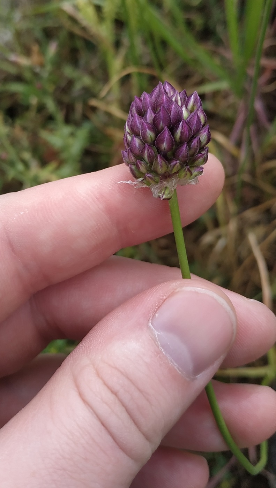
How far is the spot at pixel <240, 347> from the allium rotundum specimen located at <165, 139>? In meters, please. Digits only.
Answer:
0.06
Find the depth of the green stem located at <209, 385>. In meters, please. Digits only.
Answer:
0.12
Where along the depth axis is the spot at pixel <50, 394>, counting from the camera? In meters, please. Digits only.
Answer:
0.11
Assess if the spot at pixel <275, 402> is at a larger distance from the camera than the allium rotundum specimen.
Answer:
Yes.
Give me the depth of the spot at pixel <62, 296>. In meters, please. Digits only.
Answer:
0.14
Guess how far the spot at pixel <240, 347> is from the lens. In meters, please. Digits only.
Answer:
0.14
